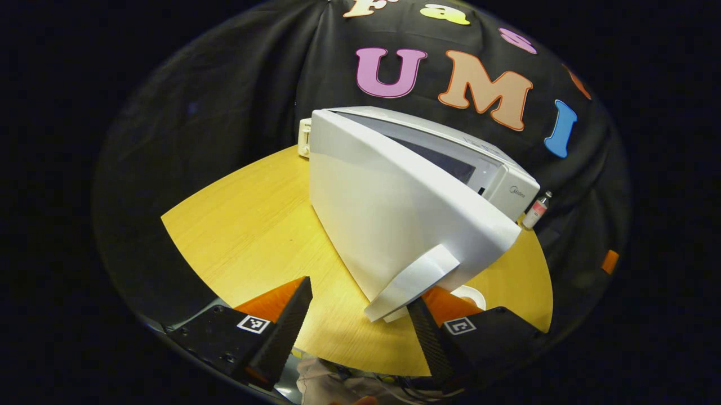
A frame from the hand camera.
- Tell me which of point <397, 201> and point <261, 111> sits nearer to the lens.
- point <397, 201>
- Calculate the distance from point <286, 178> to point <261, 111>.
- 18.4 inches
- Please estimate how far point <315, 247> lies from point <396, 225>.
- 8.9 inches
